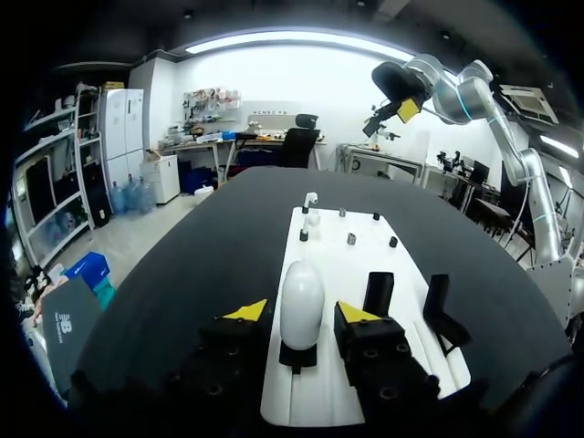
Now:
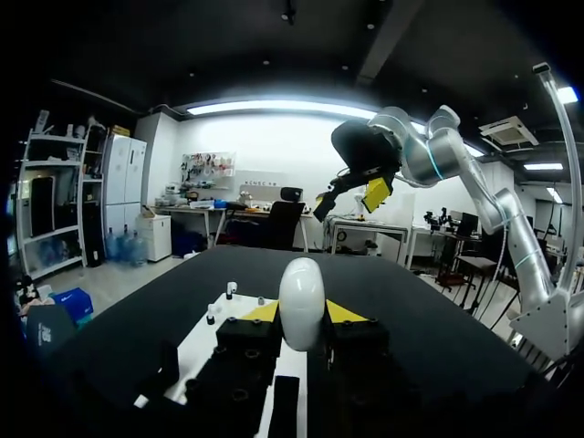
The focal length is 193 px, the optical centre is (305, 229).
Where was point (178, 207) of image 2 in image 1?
[184, 145]
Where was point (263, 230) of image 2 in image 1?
[276, 157]
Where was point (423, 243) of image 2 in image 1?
[435, 181]
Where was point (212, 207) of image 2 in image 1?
[220, 139]
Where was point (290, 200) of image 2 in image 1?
[306, 127]
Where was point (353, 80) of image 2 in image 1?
[370, 16]
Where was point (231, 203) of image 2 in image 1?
[240, 133]
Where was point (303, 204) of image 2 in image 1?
[318, 131]
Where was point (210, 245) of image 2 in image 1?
[220, 177]
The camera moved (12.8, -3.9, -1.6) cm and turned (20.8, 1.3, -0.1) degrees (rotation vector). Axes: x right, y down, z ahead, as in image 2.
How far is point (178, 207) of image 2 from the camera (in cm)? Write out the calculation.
Match in image 1: (184, 145)
Lens distortion: too large to triangulate
Depth by eye ≈ 247.4 cm
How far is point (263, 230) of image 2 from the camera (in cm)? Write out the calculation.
Match in image 1: (276, 157)
Lens distortion: small
Without the rotation = (276, 157) rotated by (-20.8, -1.3, 0.1) degrees = (274, 230)
Parallax in x = 274 - 263 = 11 px
Pixels from centre = 274 - 305 = -31 px
Depth = (focal length * move right - pixels from centre * move ahead) / parallax = (193 * 12.8 - (-31) * (-1.6)) / 11 = (2470.4 - 49.6) / 11 = 2420.8 / 11 = 220.1 cm
